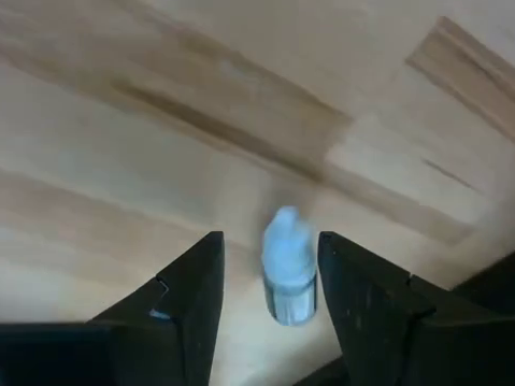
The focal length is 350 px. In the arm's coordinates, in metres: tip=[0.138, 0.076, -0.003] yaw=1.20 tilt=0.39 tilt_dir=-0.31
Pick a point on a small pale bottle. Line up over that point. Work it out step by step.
Small pale bottle: at (287, 267)
Going straight down, the gripper lands at: (277, 233)
Offset right in the image ≈ 0.003 m
Offset up in the image ≈ -0.011 m
Image right, in the arm's axes = (cos(yaw), sin(yaw)) = (cos(1.20), sin(1.20)) = (0.362, 0.932)
Image up, in the arm's axes = (-sin(yaw), cos(yaw)) = (-0.932, 0.362)
Move = offset right × image right + offset up × image up = 0.003 × (0.362, 0.932) + (-0.011) × (-0.932, 0.362) = (0.011, -0.001) m
New position = tip + move = (0.138, 0.076) + (0.011, -0.001) = (0.149, 0.075) m
Distance to move = √(0.011² + (-0.001)²) = 0.011 m
Lined up before moving (within 0.02 m)? 0.011 < 0.02, so yes
